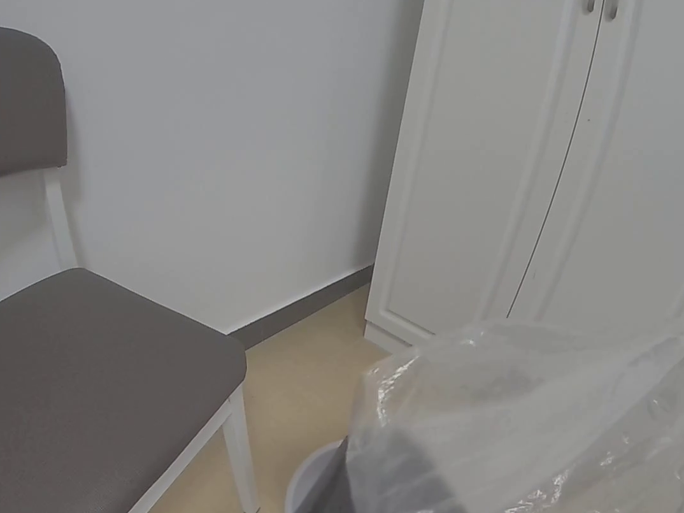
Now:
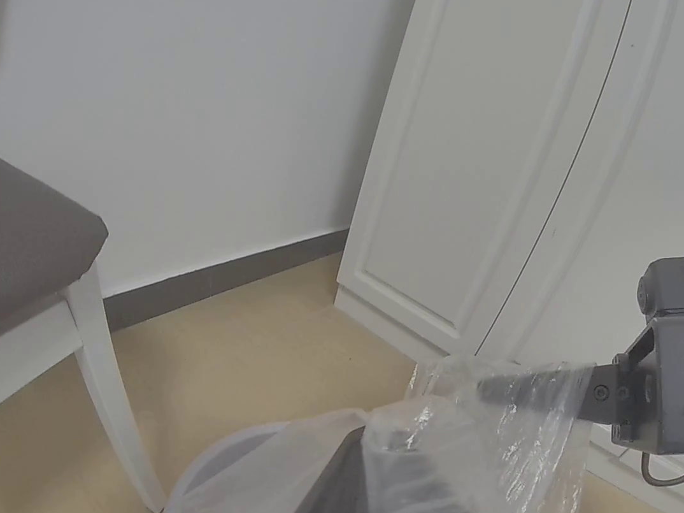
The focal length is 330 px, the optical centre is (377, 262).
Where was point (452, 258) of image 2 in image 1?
[457, 297]
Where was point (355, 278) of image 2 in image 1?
[381, 316]
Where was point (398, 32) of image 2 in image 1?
[394, 94]
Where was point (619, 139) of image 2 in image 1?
[581, 199]
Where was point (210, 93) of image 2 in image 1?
[250, 187]
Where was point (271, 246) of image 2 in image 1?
[307, 293]
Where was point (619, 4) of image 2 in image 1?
[577, 82]
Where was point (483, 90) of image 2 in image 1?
[469, 164]
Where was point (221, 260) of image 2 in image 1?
[269, 311]
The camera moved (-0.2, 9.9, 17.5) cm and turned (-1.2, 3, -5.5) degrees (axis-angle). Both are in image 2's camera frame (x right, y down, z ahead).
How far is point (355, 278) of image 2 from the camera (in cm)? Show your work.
In image 1: (381, 316)
Lens distortion: small
With the camera's turn undone = (381, 316) rotated by (1.2, -3, 5.5) degrees = (359, 308)
Disparity in y = 308 - 278 = 30 px
Pixels from centre = 308 - 262 = 46 px
Depth = (focal length × move down - pixels from centre × move ahead) / disparity = (330 × 9.9 - 46 × 17.5) / 30 = (3267 - 805) / 30 = 2462 / 30 = 82.1 cm
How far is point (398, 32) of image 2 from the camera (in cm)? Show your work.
In image 1: (394, 94)
Lens distortion: too large to triangulate
Depth ≈ 85.7 cm
